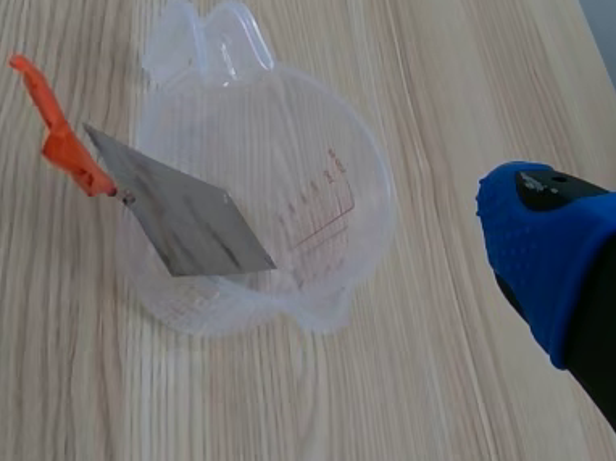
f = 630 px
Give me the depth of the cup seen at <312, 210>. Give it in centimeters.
I'd say 26.9 cm.
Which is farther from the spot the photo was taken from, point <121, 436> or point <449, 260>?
Point <449, 260>, by depth.
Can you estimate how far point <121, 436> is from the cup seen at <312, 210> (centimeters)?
About 11.5 cm, straight-line.
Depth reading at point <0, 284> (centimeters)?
Looks like 23.9 cm.
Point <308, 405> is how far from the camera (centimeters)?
Close to 28.2 cm.
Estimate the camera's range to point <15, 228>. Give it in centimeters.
24.9 cm, roughly.
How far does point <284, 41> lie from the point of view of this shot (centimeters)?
About 36.1 cm.
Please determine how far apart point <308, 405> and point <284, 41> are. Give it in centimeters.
roughly 20.2 cm
